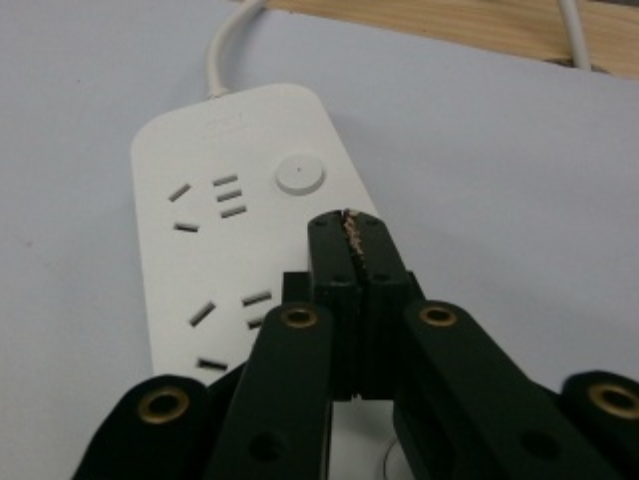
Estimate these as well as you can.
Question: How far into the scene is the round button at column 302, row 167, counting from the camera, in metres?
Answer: about 0.130 metres

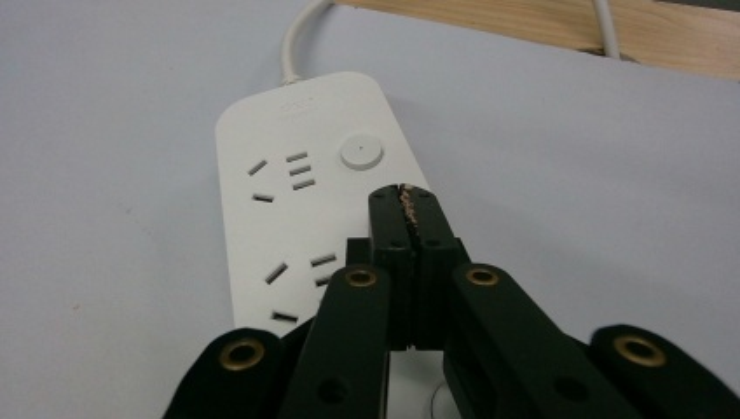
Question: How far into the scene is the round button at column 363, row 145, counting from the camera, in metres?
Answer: about 0.131 metres

